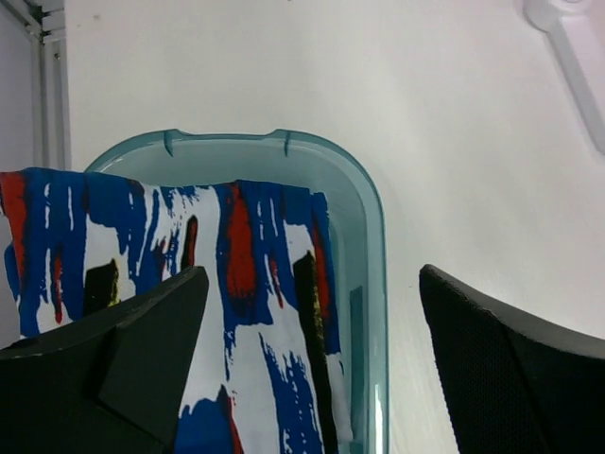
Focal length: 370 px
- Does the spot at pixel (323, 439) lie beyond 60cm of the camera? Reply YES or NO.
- NO
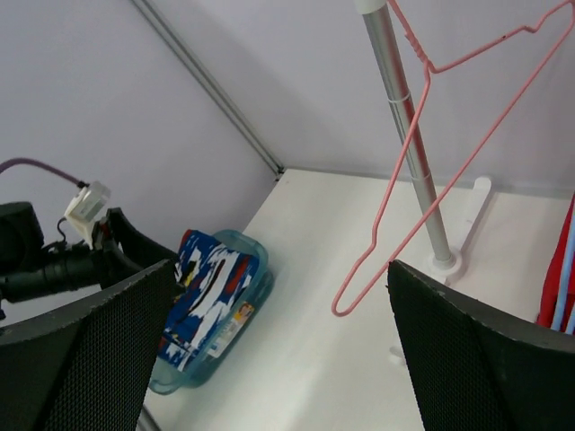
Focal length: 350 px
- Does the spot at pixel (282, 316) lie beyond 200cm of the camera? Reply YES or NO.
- NO
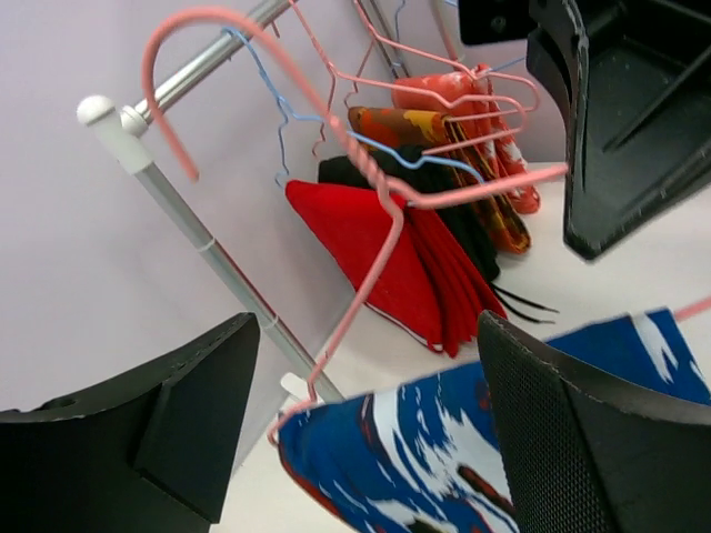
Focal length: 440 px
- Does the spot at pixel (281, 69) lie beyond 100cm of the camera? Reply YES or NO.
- NO
